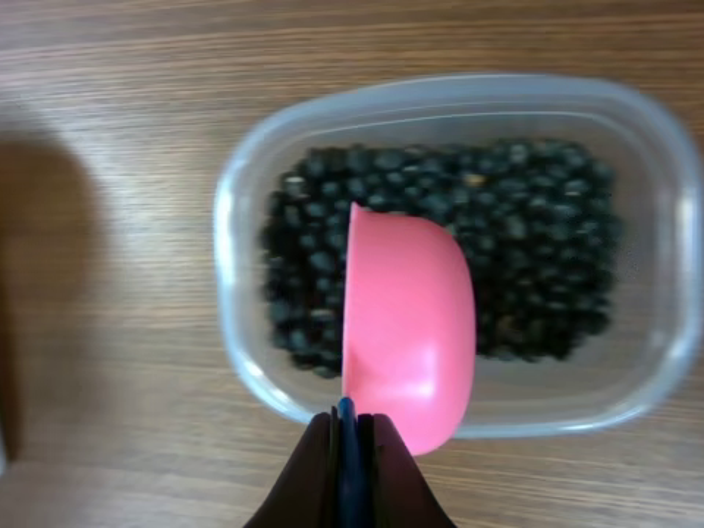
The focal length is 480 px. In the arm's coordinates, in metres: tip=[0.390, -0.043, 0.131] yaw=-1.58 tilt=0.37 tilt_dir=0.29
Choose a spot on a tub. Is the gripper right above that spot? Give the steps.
Tub: at (682, 279)
Where the gripper would land: (362, 397)
Gap right in the picture: about 0.098 m
Gap up in the picture: about 0.026 m
Picture right, in the arm's axes = (cos(yaw), sin(yaw)) = (cos(-1.58), sin(-1.58)) = (-0.009, -1.000)
Picture up, in the arm's axes = (-sin(yaw), cos(yaw)) = (1.000, -0.009)
Move = gap right * picture right + gap up * picture up = 0.098 * (-0.009, -1.000) + 0.026 * (1.000, -0.009) = (0.025, -0.098) m
Goal = tip + move = (0.390, -0.043) + (0.025, -0.098) = (0.415, -0.141) m
Length of the move = sqrt(0.025^2 + (-0.098)^2) = 0.101 m
Lined up (within 0.02 m)? 0.101 >= 0.02, so no
